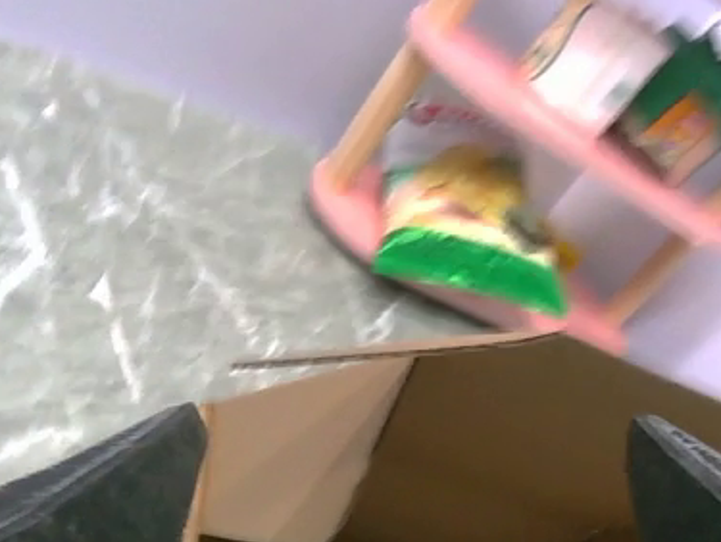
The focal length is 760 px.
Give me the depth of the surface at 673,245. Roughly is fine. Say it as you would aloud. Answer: Seven hundred seventy-six millimetres
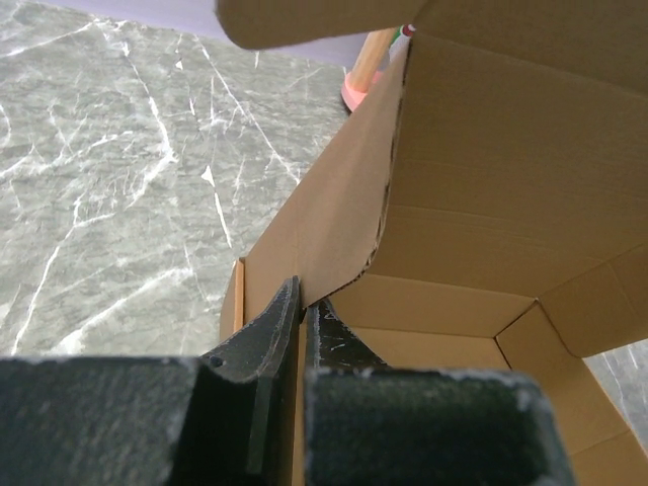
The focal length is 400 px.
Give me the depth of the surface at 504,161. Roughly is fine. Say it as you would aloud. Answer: One hundred fifty-seven millimetres
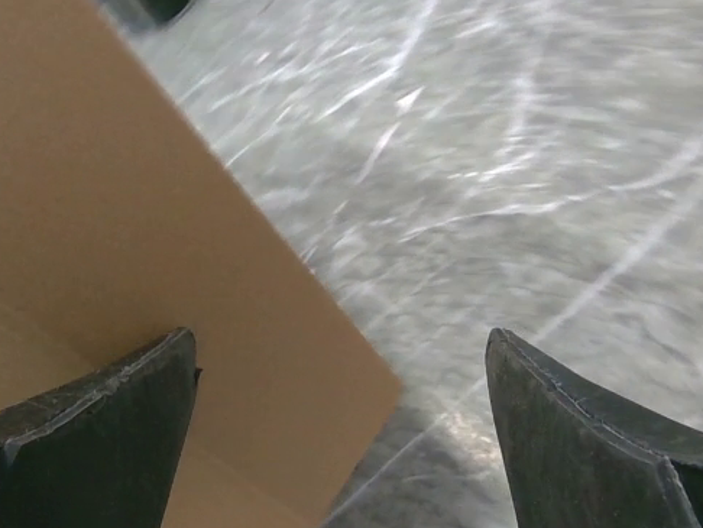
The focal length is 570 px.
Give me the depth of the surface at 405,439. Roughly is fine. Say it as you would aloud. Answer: Three hundred sixteen millimetres
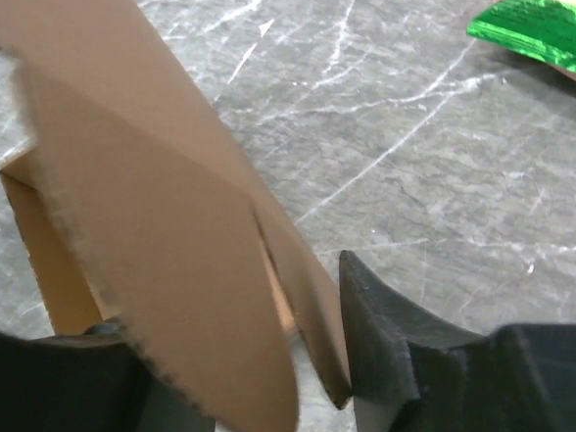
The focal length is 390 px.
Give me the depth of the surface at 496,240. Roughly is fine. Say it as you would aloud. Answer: Three hundred fourteen millimetres
